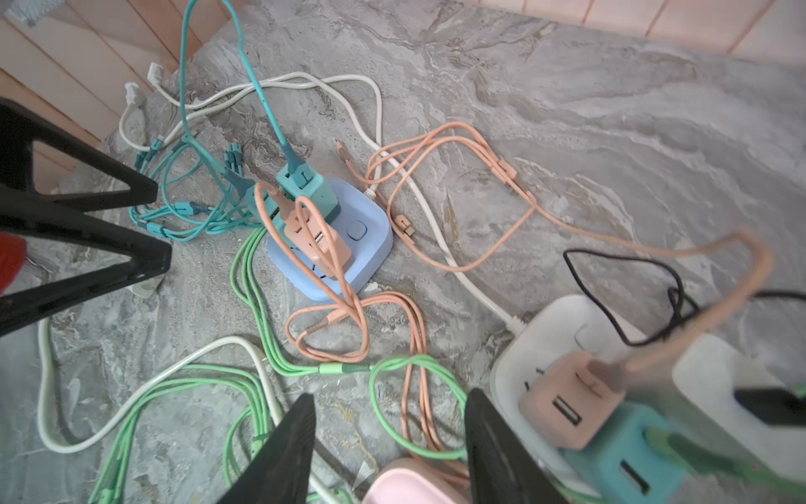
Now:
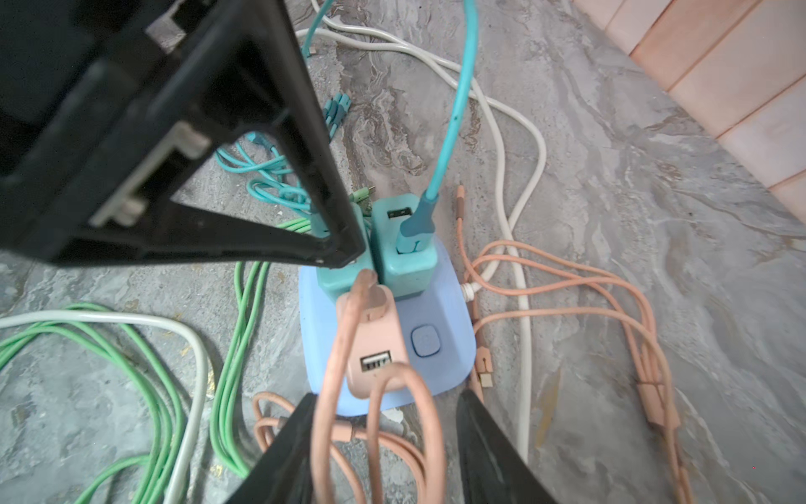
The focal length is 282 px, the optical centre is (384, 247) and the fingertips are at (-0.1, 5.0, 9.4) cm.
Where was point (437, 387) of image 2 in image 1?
[374, 247]
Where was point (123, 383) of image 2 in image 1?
[209, 393]
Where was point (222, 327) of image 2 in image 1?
[247, 323]
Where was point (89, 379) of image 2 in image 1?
[188, 407]
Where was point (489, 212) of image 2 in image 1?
[364, 145]
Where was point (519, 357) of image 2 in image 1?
[420, 205]
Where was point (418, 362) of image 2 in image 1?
[357, 243]
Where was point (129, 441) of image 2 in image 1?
[234, 414]
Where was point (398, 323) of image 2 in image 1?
[319, 216]
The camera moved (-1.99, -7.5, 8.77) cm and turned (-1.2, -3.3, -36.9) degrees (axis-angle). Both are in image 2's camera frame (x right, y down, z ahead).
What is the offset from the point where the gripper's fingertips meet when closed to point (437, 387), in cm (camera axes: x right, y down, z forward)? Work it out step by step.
Same point in image 1: (374, 247)
Lens distortion: small
Without the rotation = (374, 247) rotated by (1.2, 3.3, 36.9) degrees = (393, 241)
Shift in y = 241 − 387 = -146 px
Pixels from centre = 241 − 247 = -6 px
Depth = (focal length × move down − pixels from centre × move ahead) ÷ shift = (282 × (-7.5) − (-6) × 8.77) ÷ (-146) = (-2115 − (-52.62)) ÷ (-146) = -2062.38 ÷ (-146) = 14.1 cm
Right of the camera ≈ 2.7 cm
Down from the camera ≈ 6.7 cm
Offset = (right, down, depth) − fingertips = (2.7, 6.7, 14.1) − (-0.1, 5.0, 9.4) = (2.8, 1.7, 4.7) cm
Between the fingers? no
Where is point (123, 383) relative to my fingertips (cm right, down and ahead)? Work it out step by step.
Same point in image 1: (209, 393)
Lens distortion: small
Without the rotation = (209, 393) rotated by (1.2, 3.3, 36.9) degrees = (183, 258)
Shift in y = 258 − 383 = -125 px
Pixels from centre = 258 − 247 = 11 px
Depth = (focal length × move down − pixels from centre × move ahead) ÷ shift = (282 × (-7.5) − 11 × 8.77) ÷ (-125) = (-2115 − 96.47) ÷ (-125) = -2211.47 ÷ (-125) = 17.7 cm
Right of the camera ≈ -16.3 cm
Down from the camera ≈ 8.1 cm
Offset = (right, down, depth) − fingertips = (-16.3, 8.1, 17.7) − (-0.1, 5.0, 9.4) = (-16.2, 3.1, 8.3) cm
Between the fingers? no
